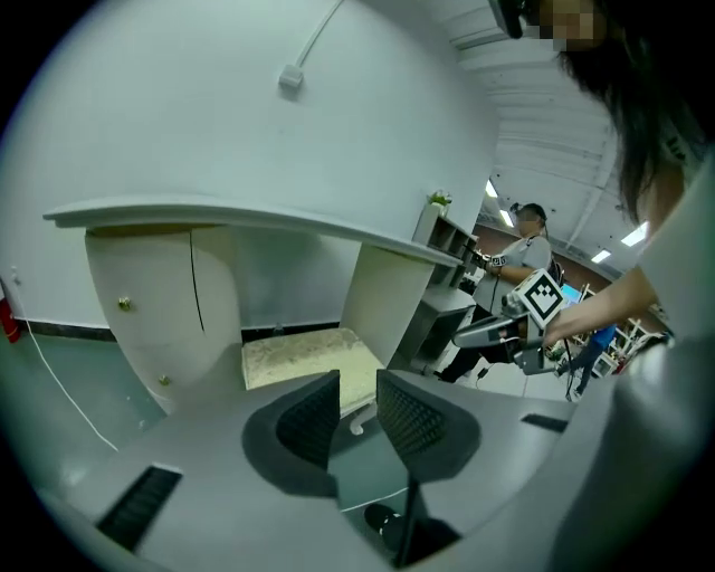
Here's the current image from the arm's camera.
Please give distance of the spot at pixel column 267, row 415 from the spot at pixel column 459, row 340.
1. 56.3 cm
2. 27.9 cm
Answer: 2
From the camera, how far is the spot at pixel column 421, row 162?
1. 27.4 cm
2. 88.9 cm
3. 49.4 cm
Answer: 2
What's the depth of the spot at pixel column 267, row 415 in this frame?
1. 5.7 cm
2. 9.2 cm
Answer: 1
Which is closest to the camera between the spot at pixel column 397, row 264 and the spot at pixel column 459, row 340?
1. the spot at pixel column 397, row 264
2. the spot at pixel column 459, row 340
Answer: 2
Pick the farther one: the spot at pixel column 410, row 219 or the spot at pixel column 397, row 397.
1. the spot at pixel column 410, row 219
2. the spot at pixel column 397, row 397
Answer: 1
